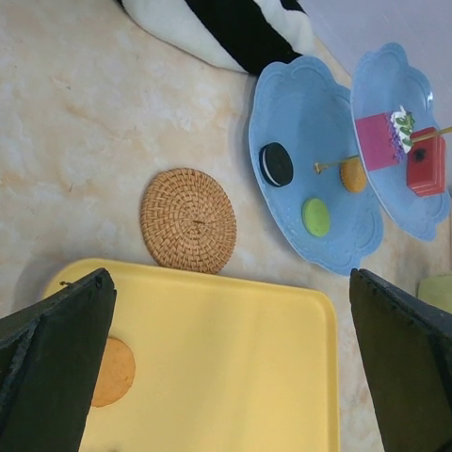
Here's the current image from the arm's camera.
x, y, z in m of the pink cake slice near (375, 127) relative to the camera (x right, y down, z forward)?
(0.122, -0.082, 0.341)
